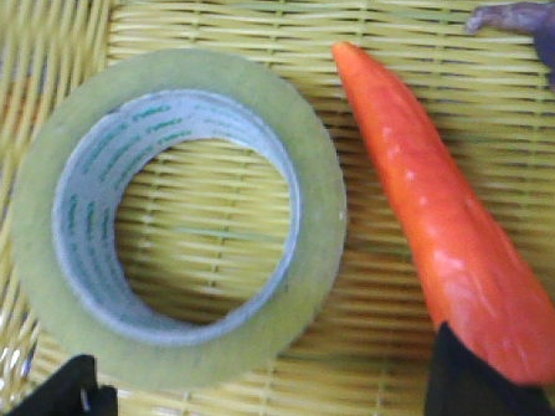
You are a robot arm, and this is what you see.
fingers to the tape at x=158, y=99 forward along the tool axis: 10.8 centimeters
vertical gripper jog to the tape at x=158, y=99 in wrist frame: 3.9 centimeters up
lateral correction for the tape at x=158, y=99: left
